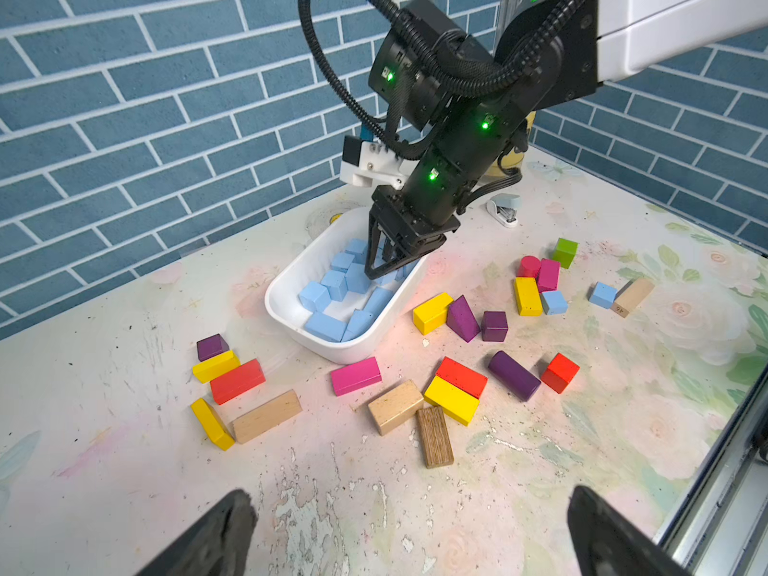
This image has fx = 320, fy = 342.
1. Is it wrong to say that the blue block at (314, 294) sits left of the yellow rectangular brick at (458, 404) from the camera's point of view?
no
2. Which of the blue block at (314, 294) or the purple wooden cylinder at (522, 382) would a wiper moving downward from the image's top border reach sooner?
the blue block
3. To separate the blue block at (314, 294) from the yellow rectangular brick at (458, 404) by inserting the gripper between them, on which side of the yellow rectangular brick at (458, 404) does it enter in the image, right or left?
left
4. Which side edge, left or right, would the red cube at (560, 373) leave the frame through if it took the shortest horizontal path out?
right
